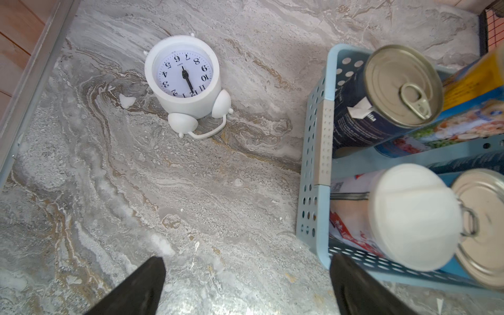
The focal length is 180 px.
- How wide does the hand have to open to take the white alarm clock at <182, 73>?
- Roughly 7.8 centimetres
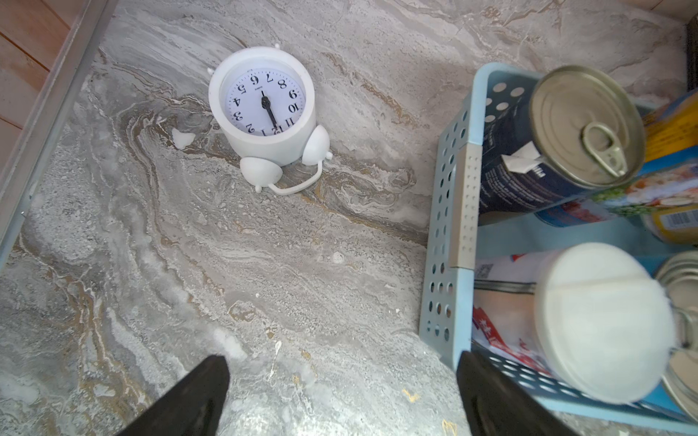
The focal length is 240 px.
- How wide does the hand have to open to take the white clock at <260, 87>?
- Roughly 7.7 centimetres
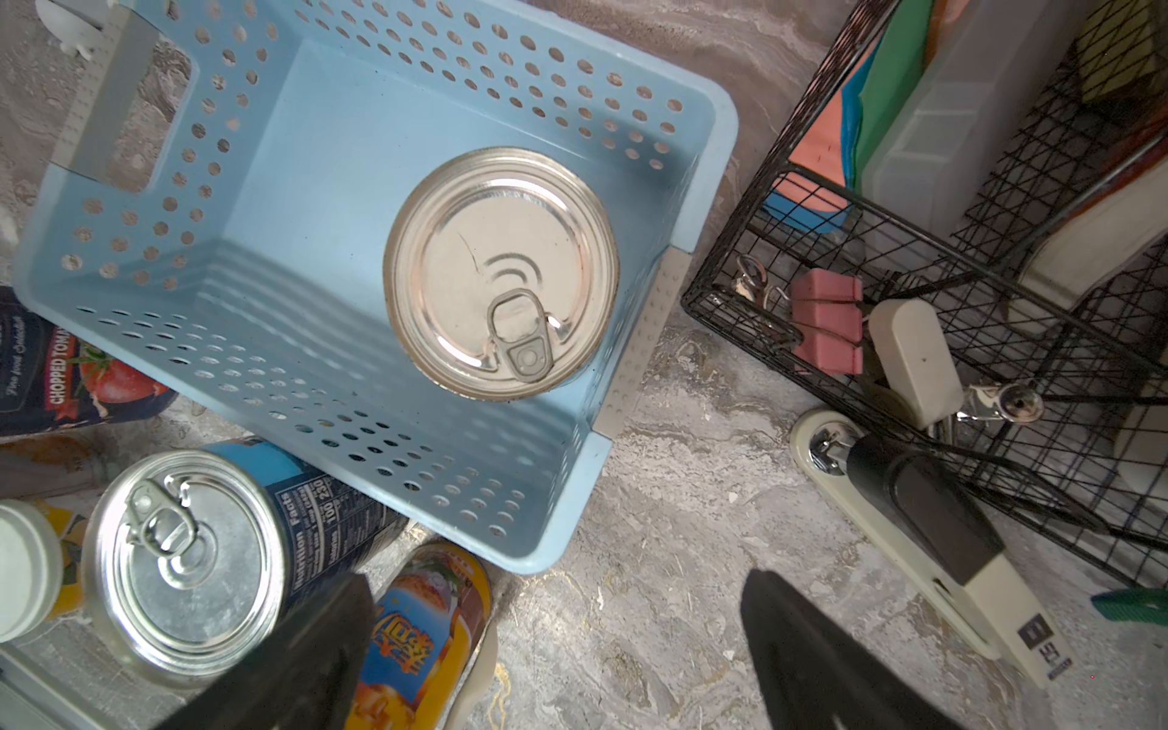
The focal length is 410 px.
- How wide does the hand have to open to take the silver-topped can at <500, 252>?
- Roughly 8.6 centimetres
